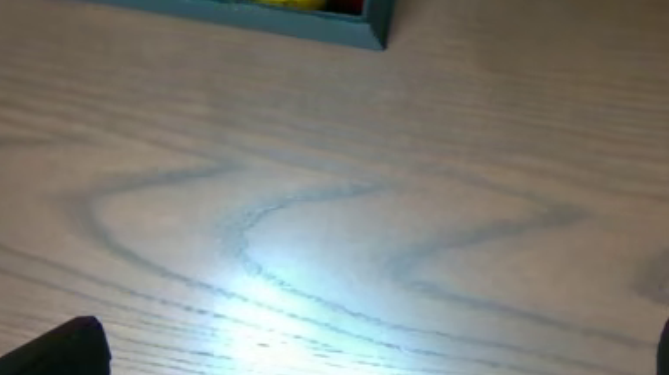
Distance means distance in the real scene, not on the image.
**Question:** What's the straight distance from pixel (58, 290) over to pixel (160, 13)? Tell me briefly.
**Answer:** The estimated distance from pixel (160, 13) to pixel (58, 290) is 17.9cm.

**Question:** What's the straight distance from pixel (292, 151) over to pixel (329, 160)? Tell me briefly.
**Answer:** The estimated distance from pixel (329, 160) to pixel (292, 151) is 2.2cm.

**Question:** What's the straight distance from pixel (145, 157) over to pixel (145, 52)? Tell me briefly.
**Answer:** The estimated distance from pixel (145, 52) to pixel (145, 157) is 6.1cm.

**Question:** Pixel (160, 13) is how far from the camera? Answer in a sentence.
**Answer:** From where the picture was taken, pixel (160, 13) is about 32.3cm away.

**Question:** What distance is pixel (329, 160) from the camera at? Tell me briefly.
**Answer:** From the lens, pixel (329, 160) is about 32.4cm away.

